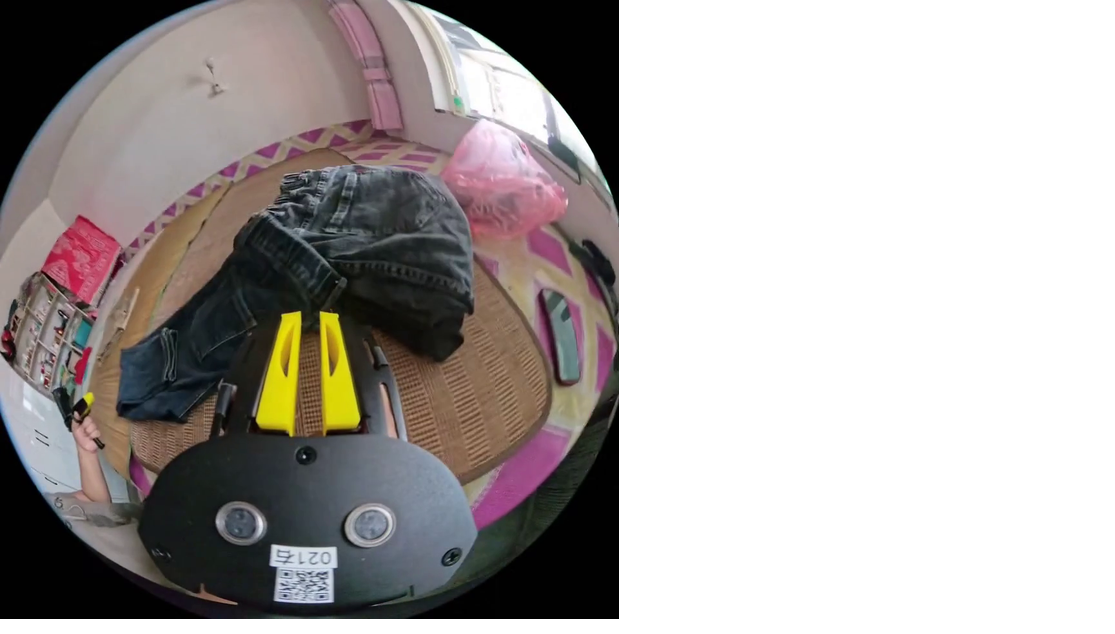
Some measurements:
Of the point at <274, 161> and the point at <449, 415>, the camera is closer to the point at <449, 415>.
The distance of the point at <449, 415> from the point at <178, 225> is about 169.8 cm.
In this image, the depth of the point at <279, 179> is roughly 82.9 cm.
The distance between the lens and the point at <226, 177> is 118.7 cm.
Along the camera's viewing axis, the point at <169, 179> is 106.6 cm out.
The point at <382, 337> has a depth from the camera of 25.8 cm.
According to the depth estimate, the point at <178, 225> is 108.3 cm from the camera.
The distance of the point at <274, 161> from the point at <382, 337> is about 155.1 cm.
